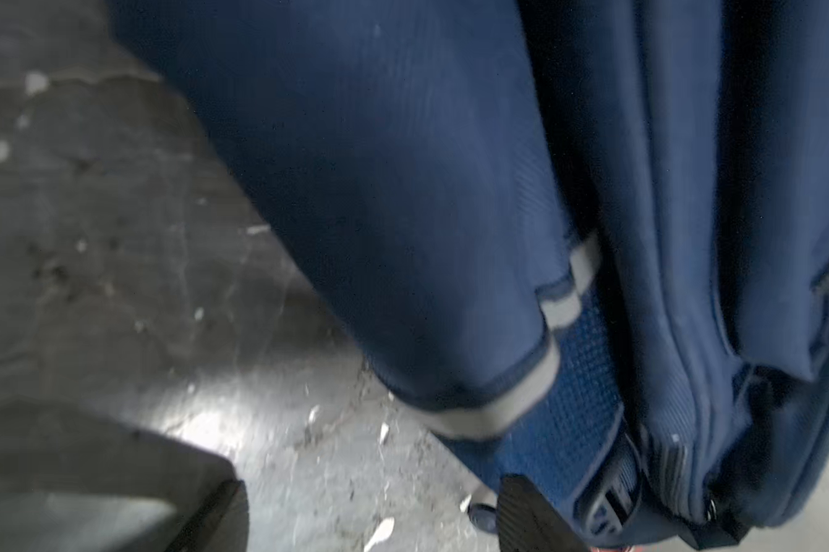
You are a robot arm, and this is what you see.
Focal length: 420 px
> what depth is the backpack at pixel (567, 142) at
[cm] Answer in JSON.
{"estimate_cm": 8.5}
> what sideways move puts the gripper in line with the backpack at pixel (567, 142)? [cm] Answer in JSON. Positive means left.
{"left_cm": -4.0}
> In the gripper's frame, where vertically is the backpack at pixel (567, 142) compared with the gripper's line of pointing? [cm] Answer in JSON. Count down as positive.
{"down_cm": -7.3}
